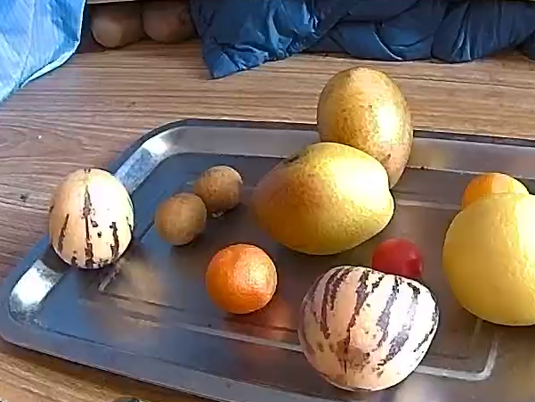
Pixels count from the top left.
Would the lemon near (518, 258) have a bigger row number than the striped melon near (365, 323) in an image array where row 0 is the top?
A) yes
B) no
B)
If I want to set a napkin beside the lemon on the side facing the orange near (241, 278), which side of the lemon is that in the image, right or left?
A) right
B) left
B)
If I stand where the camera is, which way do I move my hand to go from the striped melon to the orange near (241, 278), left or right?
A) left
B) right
A)
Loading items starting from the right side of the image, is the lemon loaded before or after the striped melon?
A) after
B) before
B)
